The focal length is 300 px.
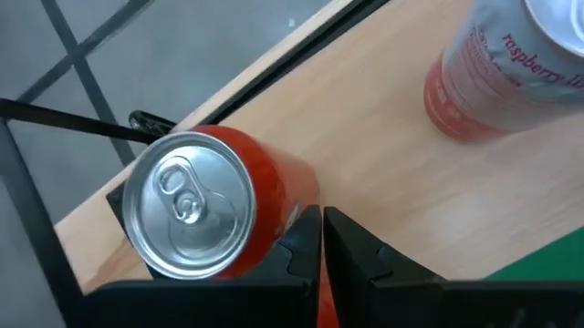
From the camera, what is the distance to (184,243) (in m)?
0.108

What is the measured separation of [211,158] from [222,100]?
7.19 inches

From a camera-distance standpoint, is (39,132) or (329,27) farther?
(39,132)

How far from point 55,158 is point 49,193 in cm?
16.3

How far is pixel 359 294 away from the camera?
64 mm

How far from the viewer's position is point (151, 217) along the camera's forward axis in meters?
0.112

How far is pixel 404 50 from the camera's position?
20.9 cm

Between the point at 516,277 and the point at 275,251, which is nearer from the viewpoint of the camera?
the point at 275,251

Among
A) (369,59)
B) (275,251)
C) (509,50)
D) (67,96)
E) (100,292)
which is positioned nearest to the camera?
(100,292)

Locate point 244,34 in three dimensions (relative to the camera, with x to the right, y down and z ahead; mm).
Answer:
(-201, -528, 1171)

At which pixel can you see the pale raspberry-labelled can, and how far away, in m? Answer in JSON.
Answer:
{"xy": [511, 67], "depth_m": 0.099}

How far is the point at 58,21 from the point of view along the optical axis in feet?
4.615

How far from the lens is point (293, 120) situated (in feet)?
0.733

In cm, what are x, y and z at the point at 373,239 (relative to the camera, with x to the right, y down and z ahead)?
(2.1, 1.9, 7.7)

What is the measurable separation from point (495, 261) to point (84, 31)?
1.765 metres

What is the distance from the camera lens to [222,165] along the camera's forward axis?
0.354 ft

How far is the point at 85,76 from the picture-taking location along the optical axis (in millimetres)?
1354

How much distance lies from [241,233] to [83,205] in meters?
0.301
